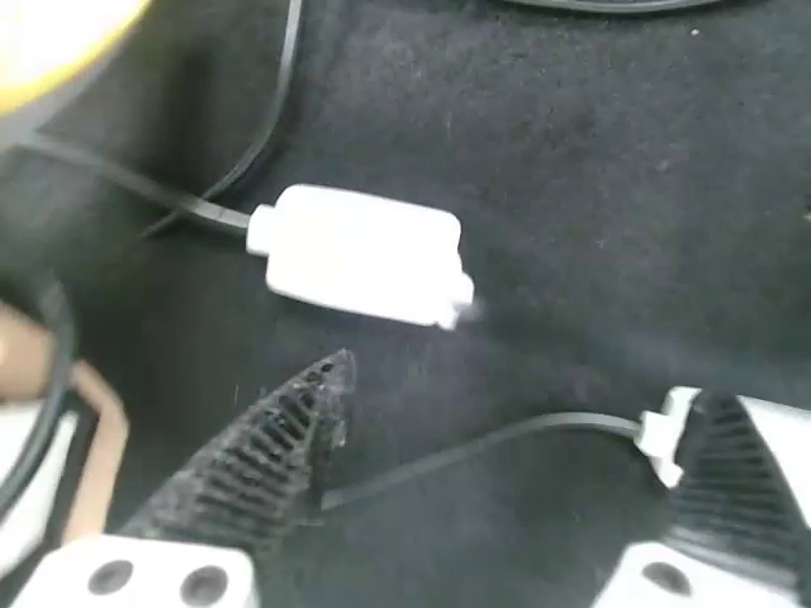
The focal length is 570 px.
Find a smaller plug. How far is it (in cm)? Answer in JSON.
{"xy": [662, 430], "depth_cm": 16.8}
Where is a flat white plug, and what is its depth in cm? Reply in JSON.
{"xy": [361, 253], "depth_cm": 15.2}
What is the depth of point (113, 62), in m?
0.160
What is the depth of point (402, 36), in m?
0.154
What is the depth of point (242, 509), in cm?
8.7
